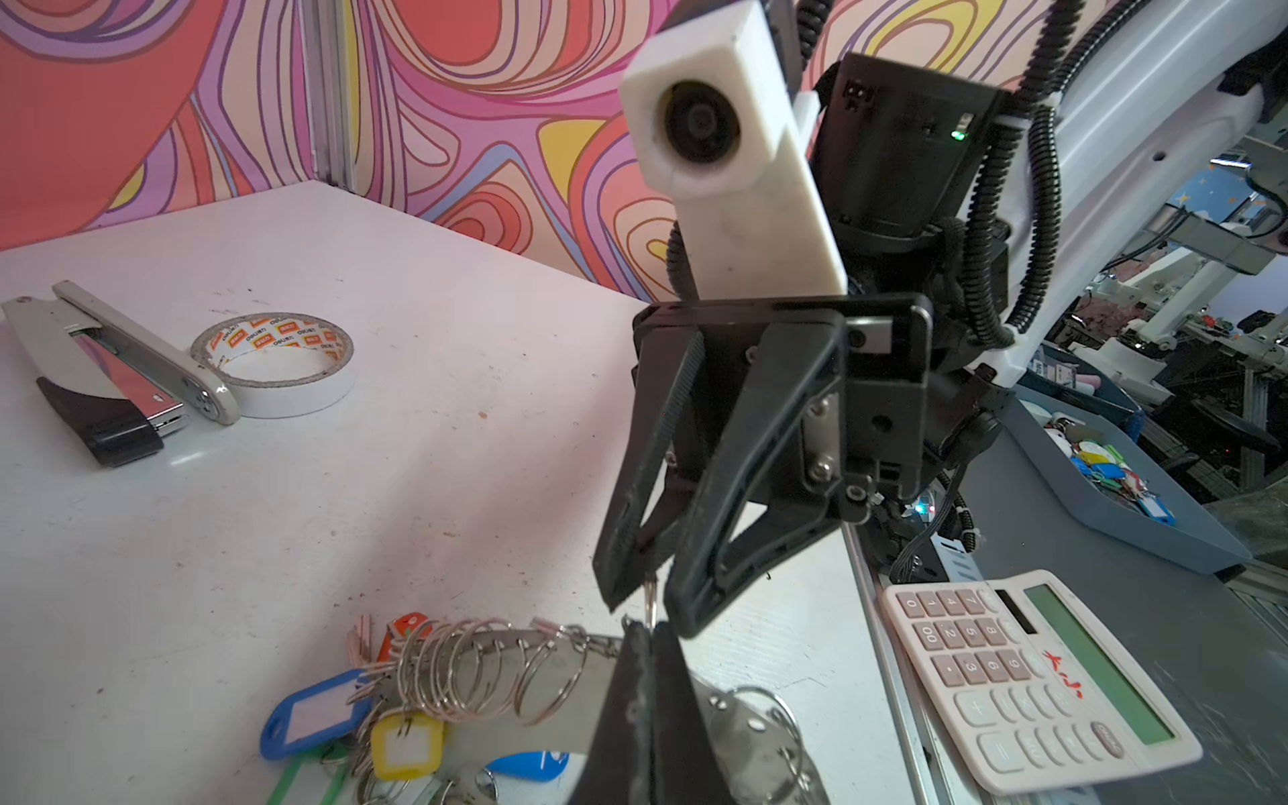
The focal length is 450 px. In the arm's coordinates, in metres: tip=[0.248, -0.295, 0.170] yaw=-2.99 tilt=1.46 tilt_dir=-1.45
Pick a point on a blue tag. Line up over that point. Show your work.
Blue tag: pixel (307, 718)
Spot straight below the gripper: below the image
Error right in the image ≈ -0.100 m
Error up in the image ≈ 0.035 m
Image right, in the arm's axes = (cos(yaw), sin(yaw)) = (cos(-2.99), sin(-2.99)) = (-0.989, -0.151)
Image up, in the arm's axes = (-sin(yaw), cos(yaw)) = (0.151, -0.989)
Move = error right × image right + error up × image up = -0.100 × (-0.989, -0.151) + 0.035 × (0.151, -0.989) = (0.104, -0.020) m
Goal = tip + move = (0.248, -0.295) + (0.104, -0.020) = (0.352, -0.315) m
Length of the move = √(0.104² + (-0.020)²) = 0.106 m
Lined up before moving (within 0.02 m)? 0.106 ≥ 0.02, so no
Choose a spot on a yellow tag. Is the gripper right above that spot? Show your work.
Yellow tag: pixel (408, 745)
Spot straight below the gripper: below the image
Error right in the image ≈ -0.055 m
Error up in the image ≈ 0.019 m
Image right, in the arm's axes = (cos(yaw), sin(yaw)) = (cos(-2.99), sin(-2.99)) = (-0.989, -0.151)
Image up, in the arm's axes = (-sin(yaw), cos(yaw)) = (0.151, -0.989)
Move = error right × image right + error up × image up = -0.055 × (-0.989, -0.151) + 0.019 × (0.151, -0.989) = (0.057, -0.010) m
Goal = tip + move = (0.248, -0.295) + (0.057, -0.010) = (0.305, -0.305) m
Length of the move = √(0.057² + (-0.010)²) = 0.058 m
Lined up (within 0.02 m)? 0.058 ≥ 0.02, so no
